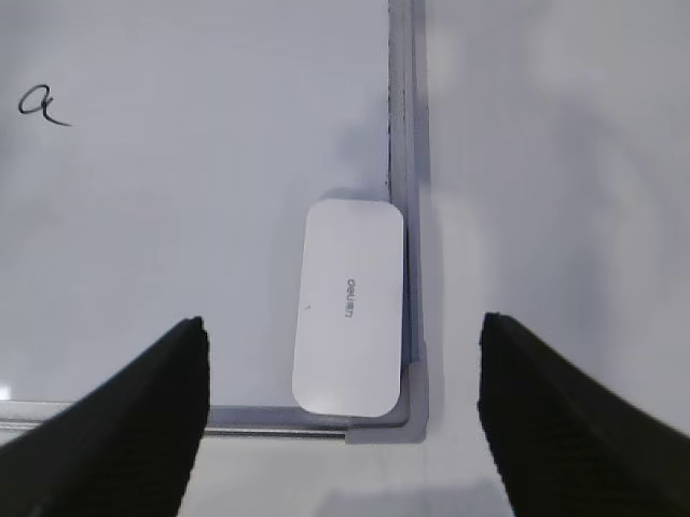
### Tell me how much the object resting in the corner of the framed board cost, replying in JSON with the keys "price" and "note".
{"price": null, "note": "The photo doesn't show what it cost."}

### Out of the white rounded-rectangular plastic eraser at x=347, y=307 and the spot at pixel x=470, y=219, which is closer in? Format: JSON
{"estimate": "white rounded-rectangular plastic eraser at x=347, y=307"}

### Would the spot at pixel x=544, y=295 be more than 70 centimetres from the camera in this shot? Format: JSON
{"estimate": false}

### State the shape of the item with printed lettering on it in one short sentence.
It's a rectangle with rounded corners.

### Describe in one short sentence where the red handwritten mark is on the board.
The handwritten mark is black, not red, and it's near the upper left of the photo.

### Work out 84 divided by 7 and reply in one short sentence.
84 divided by 7 is 12.

